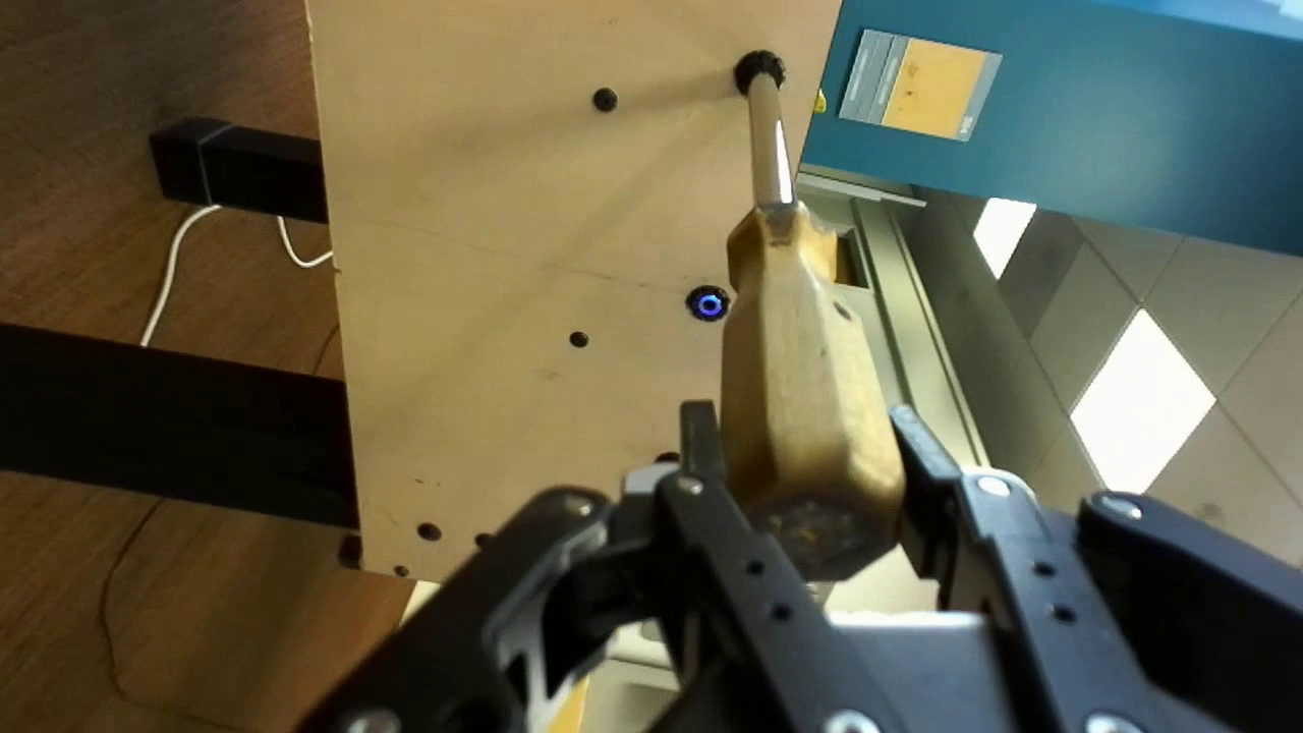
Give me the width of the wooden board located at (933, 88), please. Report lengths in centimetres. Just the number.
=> 21.3
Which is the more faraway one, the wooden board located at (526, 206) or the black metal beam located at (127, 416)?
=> black metal beam
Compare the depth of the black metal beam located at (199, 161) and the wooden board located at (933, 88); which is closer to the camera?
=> black metal beam
